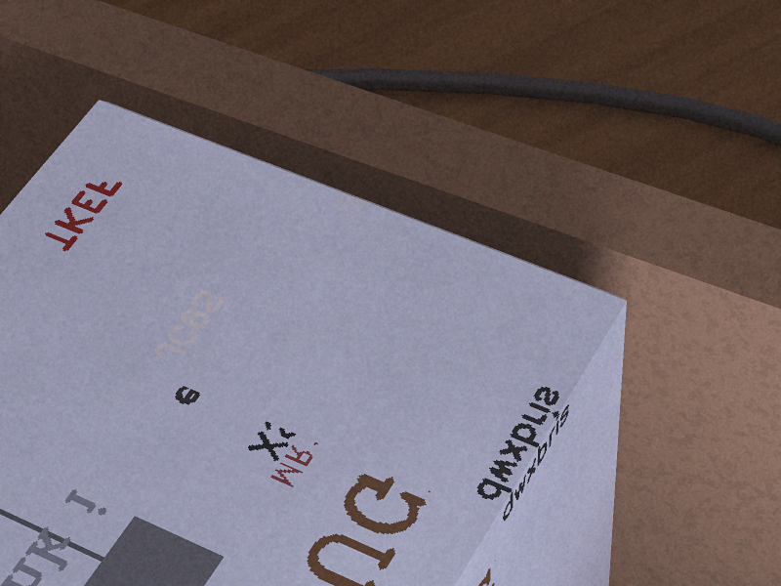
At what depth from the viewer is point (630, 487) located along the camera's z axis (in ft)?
0.93

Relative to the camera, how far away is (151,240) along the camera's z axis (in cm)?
23.5

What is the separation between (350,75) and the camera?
0.54 metres

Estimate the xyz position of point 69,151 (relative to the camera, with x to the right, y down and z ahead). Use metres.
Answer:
(-0.037, -0.016, 0.244)

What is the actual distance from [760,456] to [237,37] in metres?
0.31

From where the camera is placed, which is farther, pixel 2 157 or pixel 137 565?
pixel 2 157

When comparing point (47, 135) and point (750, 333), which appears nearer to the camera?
point (750, 333)

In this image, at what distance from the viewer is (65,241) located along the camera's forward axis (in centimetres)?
23.6

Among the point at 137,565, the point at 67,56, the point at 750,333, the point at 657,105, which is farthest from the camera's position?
the point at 657,105

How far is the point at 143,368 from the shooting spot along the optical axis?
0.22 meters

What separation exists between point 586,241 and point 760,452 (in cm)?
3.6

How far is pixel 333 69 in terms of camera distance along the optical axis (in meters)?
0.54

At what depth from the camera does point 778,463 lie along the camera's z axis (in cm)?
26.5

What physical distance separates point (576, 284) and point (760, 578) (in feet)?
0.24

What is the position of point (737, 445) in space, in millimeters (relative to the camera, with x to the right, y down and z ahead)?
(44, 19, 267)

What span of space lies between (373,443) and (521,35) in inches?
13.74

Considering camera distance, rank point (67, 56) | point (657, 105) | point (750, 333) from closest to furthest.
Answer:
point (750, 333)
point (67, 56)
point (657, 105)

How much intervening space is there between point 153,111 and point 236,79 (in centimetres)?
1.2

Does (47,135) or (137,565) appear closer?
(137,565)

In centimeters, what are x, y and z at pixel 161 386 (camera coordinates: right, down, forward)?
(-2.4, 1.0, 22.2)

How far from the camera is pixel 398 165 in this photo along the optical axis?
10.49 inches

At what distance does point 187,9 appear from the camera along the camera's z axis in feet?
1.85

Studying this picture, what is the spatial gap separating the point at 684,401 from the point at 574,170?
32 millimetres
